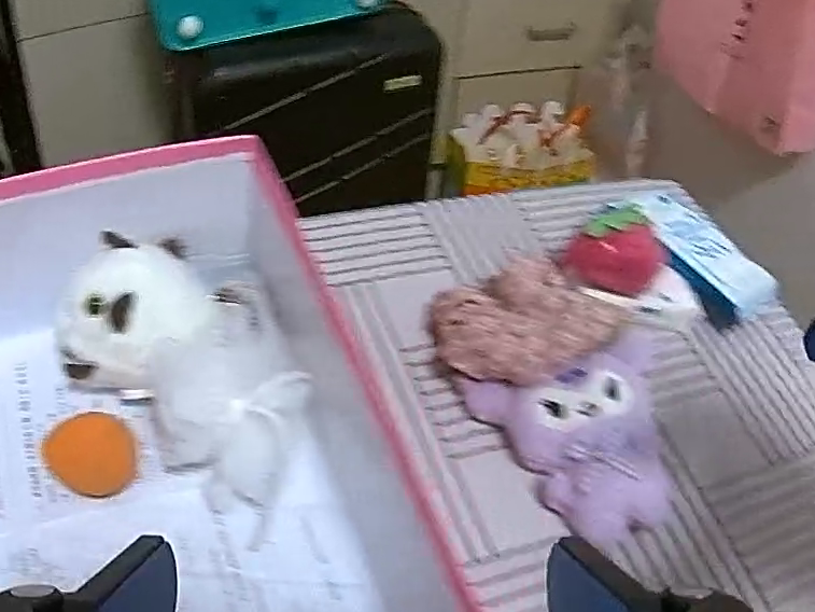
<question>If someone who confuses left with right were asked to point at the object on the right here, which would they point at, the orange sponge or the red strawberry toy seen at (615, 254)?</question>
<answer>the orange sponge</answer>
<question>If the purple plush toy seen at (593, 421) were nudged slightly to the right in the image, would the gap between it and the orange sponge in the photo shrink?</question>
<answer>no</answer>
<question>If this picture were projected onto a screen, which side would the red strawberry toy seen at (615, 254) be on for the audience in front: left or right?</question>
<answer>right</answer>
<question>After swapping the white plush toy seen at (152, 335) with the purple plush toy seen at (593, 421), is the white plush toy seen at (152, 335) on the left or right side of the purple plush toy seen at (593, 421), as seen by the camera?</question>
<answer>right</answer>
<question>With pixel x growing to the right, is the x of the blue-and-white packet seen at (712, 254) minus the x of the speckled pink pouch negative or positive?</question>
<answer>positive</answer>
